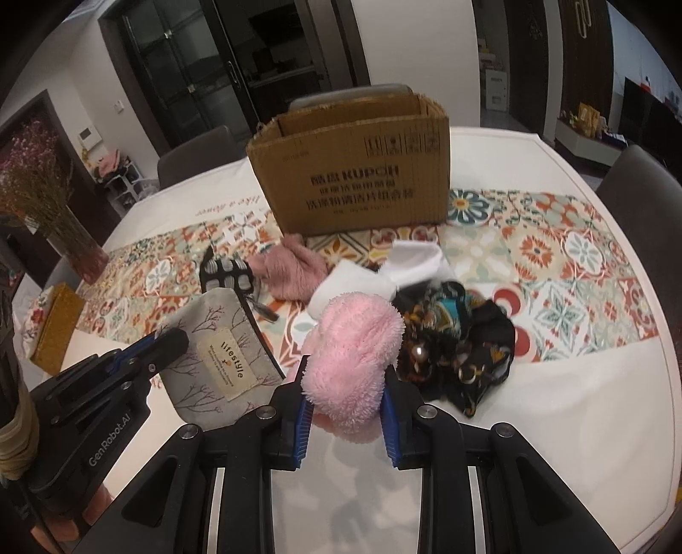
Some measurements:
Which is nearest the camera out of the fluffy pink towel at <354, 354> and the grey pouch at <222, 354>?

fluffy pink towel

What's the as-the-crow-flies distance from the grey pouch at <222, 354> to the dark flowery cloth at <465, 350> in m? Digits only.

0.190

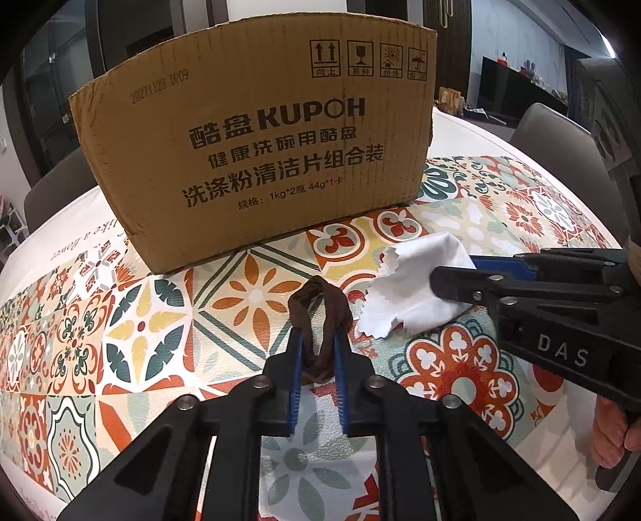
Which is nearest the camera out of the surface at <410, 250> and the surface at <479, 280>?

surface at <479, 280>

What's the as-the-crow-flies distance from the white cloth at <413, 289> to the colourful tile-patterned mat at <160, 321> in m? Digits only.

0.162

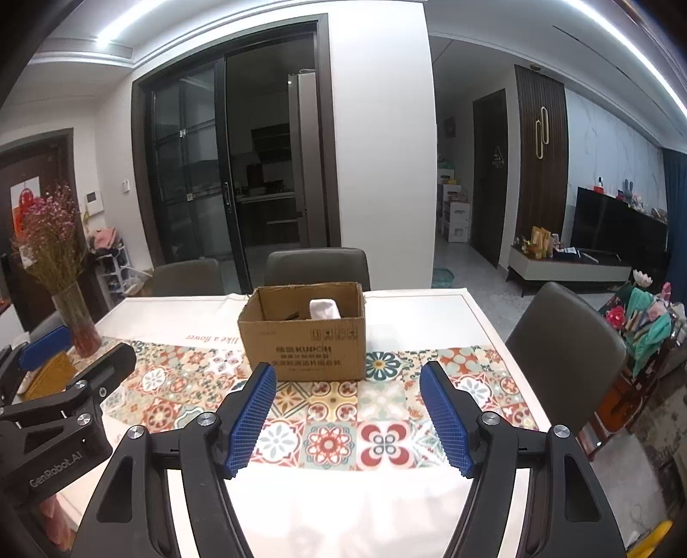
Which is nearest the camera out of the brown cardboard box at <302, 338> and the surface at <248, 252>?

brown cardboard box at <302, 338>

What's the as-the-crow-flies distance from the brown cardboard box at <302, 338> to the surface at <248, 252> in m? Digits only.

3.337

